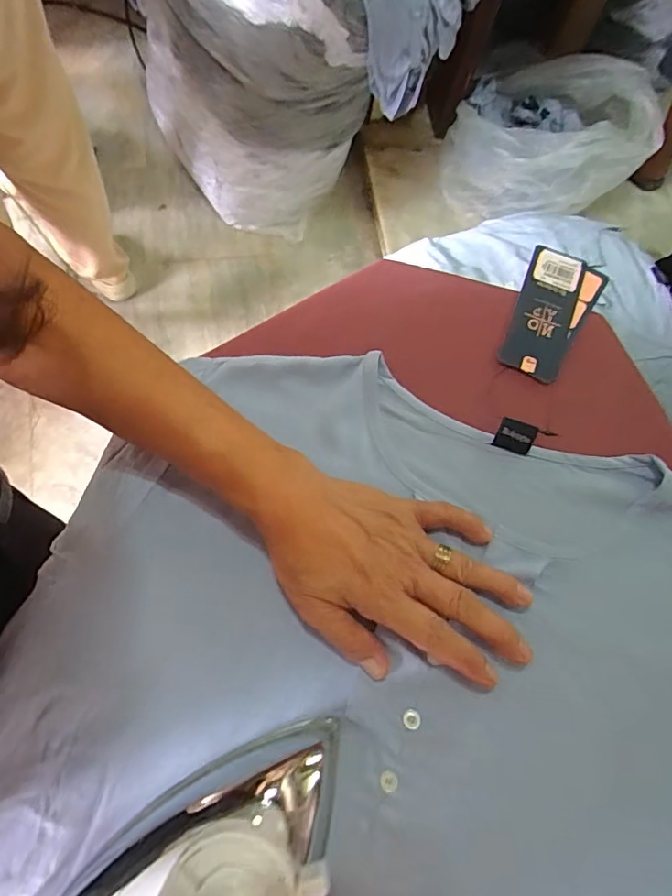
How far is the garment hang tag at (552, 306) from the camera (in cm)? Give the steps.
Opposite edges: (574, 257), (522, 373)
Physical span: about 9.9 cm
Apparent span = sqrt((574 - 522)^2 + (373 - 257)^2) = 127 px
Focal length: about 520 px
Distance from the camera = focal length * physical span / apparent span = 520 * 9.9 / 127 = 40.5 cm
